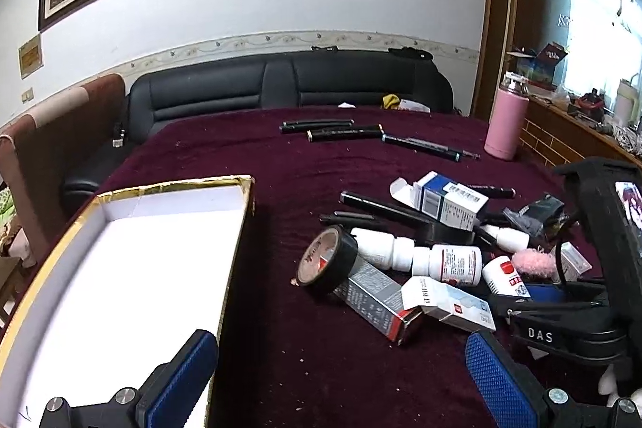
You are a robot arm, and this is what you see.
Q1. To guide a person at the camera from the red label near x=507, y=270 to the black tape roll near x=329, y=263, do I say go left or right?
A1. left

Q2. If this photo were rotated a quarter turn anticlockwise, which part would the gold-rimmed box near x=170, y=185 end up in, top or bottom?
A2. bottom

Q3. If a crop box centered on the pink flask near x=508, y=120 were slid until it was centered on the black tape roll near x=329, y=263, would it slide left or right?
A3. left

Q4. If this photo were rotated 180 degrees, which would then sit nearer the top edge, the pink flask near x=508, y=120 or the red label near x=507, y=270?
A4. the red label

